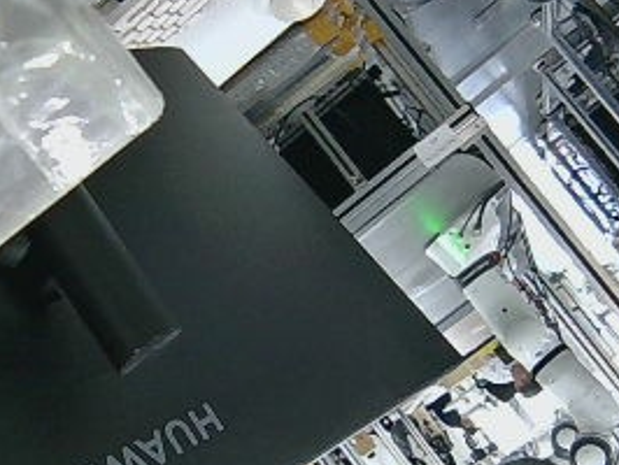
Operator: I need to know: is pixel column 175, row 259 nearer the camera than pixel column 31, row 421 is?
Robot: No.
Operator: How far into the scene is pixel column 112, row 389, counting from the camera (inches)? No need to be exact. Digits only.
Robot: 22
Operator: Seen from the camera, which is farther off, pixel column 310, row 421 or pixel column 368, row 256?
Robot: pixel column 368, row 256
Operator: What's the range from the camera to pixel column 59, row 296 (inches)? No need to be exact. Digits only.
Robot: 23
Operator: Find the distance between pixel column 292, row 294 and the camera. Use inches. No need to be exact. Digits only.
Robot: 27
